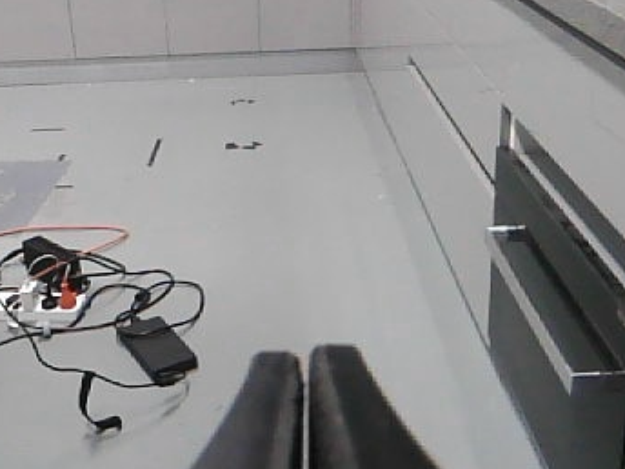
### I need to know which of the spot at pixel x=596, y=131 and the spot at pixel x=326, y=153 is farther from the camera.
spot at pixel x=326, y=153

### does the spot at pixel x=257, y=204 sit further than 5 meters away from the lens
No.

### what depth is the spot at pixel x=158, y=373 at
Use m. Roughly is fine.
1.8

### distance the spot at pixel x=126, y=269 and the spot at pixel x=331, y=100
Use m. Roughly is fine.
1.5

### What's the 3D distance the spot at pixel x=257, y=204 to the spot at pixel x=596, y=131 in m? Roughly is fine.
1.7

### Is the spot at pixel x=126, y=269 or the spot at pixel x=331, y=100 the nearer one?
spot at pixel x=126, y=269

